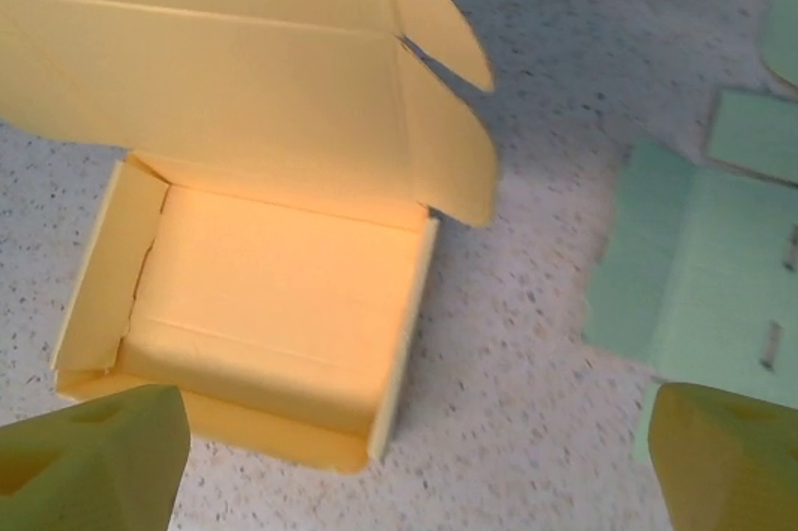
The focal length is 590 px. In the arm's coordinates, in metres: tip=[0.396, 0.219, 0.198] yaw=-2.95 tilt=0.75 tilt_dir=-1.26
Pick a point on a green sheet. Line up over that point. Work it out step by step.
Green sheet: at (737, 266)
Where the gripper would land: (462, 382)
Offset right in the picture ≈ 0.125 m
Offset up in the picture ≈ 0.048 m
Picture right, in the arm's axes = (cos(yaw), sin(yaw)) = (cos(-2.95), sin(-2.95)) = (-0.982, -0.190)
Picture up, in the arm's axes = (-sin(yaw), cos(yaw)) = (0.190, -0.982)
Move = offset right × picture right + offset up × picture up = 0.125 × (-0.982, -0.190) + 0.048 × (0.190, -0.982) = (-0.114, -0.071) m
Goal = tip + move = (0.396, 0.219) + (-0.114, -0.071) = (0.282, 0.148) m
Length of the move = √((-0.114)² + (-0.071)²) = 0.134 m
Lined up to begin with (within 0.02 m)? 0.134 ≥ 0.02, so no
